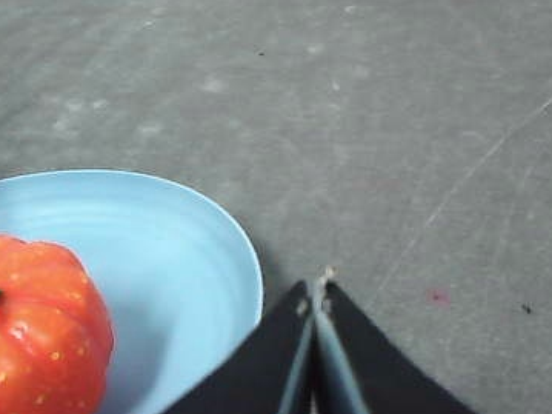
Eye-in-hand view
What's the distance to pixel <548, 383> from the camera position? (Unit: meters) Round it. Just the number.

0.26

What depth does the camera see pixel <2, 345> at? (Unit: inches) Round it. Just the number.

9

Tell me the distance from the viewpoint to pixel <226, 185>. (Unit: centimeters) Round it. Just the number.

38

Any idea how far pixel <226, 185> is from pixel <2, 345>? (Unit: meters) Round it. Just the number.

0.18

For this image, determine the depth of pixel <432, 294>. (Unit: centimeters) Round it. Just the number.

30

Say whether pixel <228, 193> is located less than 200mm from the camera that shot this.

No.

